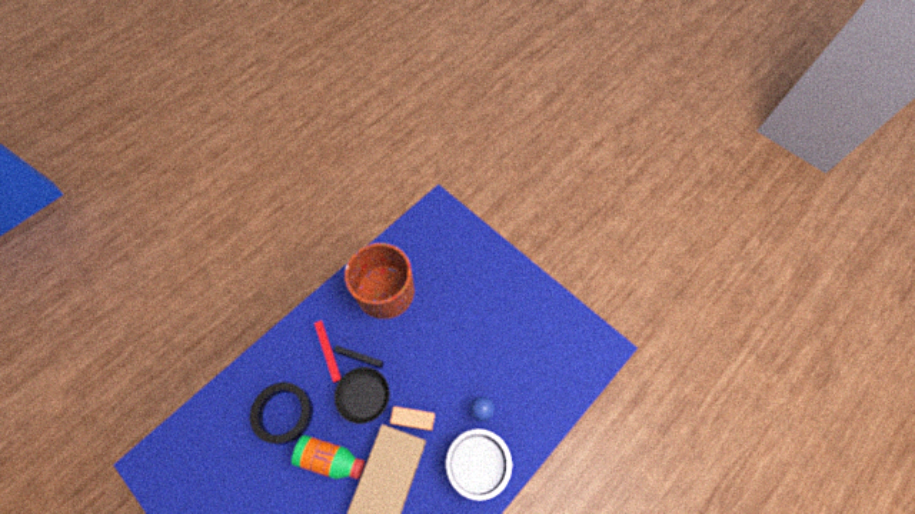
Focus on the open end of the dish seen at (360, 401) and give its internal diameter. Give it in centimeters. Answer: 9.6
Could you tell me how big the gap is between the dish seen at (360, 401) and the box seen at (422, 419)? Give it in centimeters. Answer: 1.1
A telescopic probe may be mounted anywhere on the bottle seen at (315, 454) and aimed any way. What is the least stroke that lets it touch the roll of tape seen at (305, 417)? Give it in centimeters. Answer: 1.1
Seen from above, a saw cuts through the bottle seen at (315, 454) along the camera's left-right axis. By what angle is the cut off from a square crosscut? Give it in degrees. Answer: 73
